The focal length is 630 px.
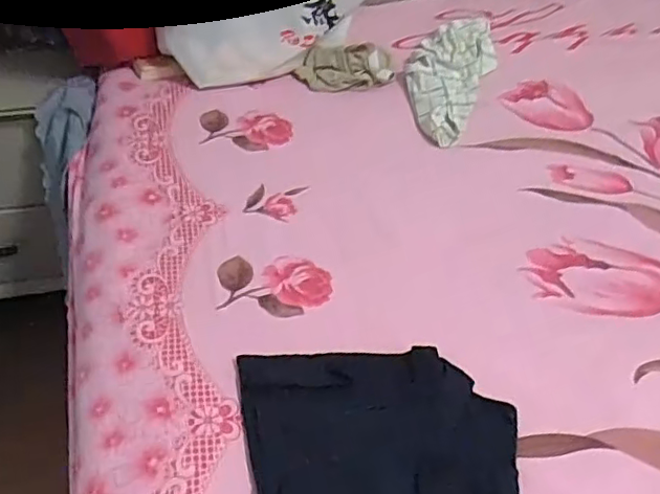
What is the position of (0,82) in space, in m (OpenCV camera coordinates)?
(-0.583, -0.292, 1.114)

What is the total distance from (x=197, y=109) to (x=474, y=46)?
46.7 centimetres

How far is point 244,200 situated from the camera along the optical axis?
802 mm

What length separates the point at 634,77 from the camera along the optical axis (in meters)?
1.11

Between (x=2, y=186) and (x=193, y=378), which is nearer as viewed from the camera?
(x=193, y=378)

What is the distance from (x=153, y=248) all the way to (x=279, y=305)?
0.17 m

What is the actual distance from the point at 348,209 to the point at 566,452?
37.8 centimetres

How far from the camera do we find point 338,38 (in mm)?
1042

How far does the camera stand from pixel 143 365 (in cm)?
63.0

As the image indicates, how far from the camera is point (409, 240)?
770 millimetres

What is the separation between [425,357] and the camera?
2.090 feet

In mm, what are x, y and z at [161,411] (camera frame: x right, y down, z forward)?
(-160, 157, 598)

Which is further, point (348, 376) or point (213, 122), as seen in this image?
point (213, 122)

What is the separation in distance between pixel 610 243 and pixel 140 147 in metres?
0.63

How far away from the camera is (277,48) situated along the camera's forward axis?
3.066ft

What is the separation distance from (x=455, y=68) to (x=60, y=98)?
603 millimetres

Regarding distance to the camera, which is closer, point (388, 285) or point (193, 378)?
point (193, 378)

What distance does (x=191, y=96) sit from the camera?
0.92 metres

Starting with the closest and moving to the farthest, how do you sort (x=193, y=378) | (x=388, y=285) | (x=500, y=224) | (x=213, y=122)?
1. (x=193, y=378)
2. (x=388, y=285)
3. (x=500, y=224)
4. (x=213, y=122)

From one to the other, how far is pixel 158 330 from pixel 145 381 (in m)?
0.06

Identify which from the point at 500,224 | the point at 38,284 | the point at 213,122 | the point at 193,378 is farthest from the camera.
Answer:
the point at 38,284

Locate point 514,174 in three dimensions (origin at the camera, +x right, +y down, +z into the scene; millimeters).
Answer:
(256, -101, 873)

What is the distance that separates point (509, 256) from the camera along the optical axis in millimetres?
767
